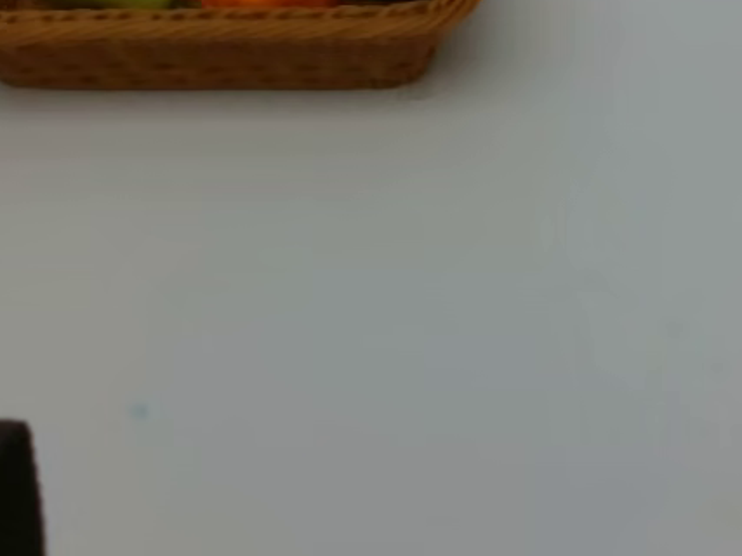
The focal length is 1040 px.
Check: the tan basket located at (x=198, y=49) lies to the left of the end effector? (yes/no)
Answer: yes
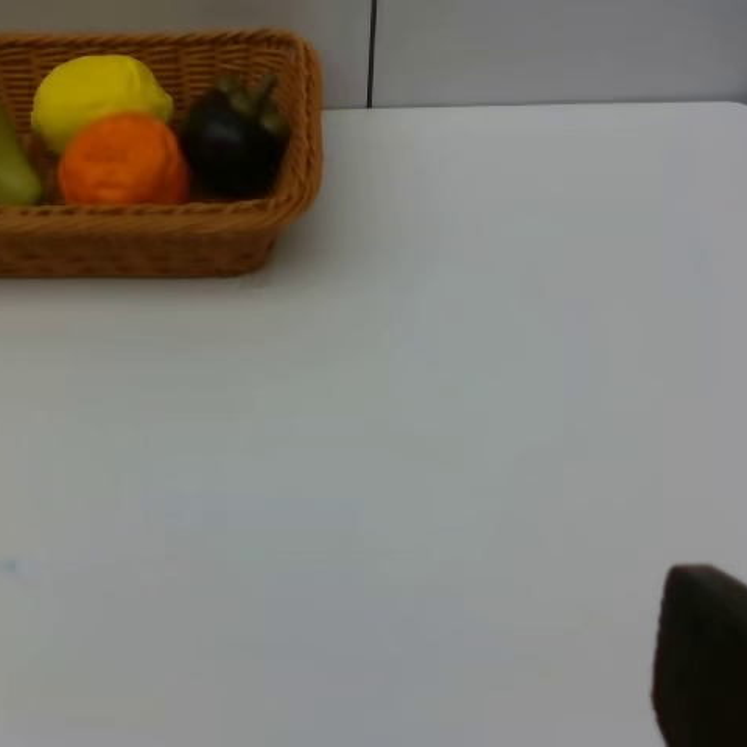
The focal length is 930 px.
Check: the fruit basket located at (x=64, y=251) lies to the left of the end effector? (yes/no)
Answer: yes
